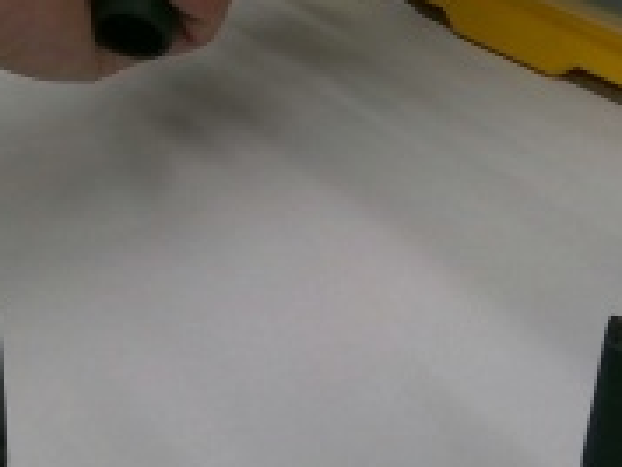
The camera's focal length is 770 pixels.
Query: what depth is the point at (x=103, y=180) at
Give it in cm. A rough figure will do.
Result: 26cm.
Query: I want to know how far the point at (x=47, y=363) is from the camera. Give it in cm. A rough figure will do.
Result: 19cm.
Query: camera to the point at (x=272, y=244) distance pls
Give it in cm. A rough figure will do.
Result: 23cm.
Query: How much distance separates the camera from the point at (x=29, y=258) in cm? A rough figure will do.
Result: 23cm.
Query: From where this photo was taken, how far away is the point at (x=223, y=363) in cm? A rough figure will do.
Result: 20cm.
